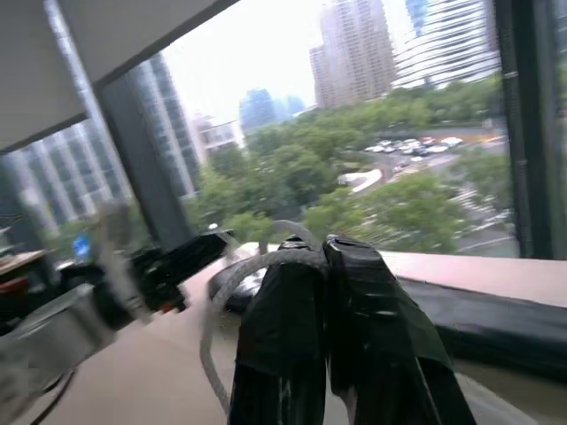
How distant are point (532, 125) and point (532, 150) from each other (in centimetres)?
5.0

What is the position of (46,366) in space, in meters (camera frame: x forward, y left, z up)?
(0.288, 0.193, -0.127)

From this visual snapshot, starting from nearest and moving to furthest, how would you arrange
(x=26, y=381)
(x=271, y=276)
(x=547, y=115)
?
(x=271, y=276), (x=26, y=381), (x=547, y=115)

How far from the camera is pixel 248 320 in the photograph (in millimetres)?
65

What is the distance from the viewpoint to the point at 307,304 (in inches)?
2.56

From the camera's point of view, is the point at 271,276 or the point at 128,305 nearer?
the point at 271,276

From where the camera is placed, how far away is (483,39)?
2.236 ft

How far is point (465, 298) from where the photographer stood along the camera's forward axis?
419 mm

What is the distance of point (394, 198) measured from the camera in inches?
38.05

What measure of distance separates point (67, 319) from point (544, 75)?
811mm

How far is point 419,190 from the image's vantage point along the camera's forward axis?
926 millimetres

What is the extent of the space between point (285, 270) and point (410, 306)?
0.03 meters

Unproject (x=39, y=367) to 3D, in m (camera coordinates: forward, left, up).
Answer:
(0.285, 0.197, -0.128)

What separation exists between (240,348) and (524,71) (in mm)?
803

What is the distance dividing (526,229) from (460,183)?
175 mm

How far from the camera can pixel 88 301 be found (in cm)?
30.6

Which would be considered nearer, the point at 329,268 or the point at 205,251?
the point at 329,268

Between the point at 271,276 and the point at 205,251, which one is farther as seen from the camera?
the point at 205,251

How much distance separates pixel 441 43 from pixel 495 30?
96 millimetres

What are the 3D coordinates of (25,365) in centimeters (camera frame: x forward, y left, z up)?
(27.9, 20.4, -12.3)

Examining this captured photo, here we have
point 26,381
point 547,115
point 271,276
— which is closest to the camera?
point 271,276

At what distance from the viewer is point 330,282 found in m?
0.08

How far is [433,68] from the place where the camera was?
764 millimetres
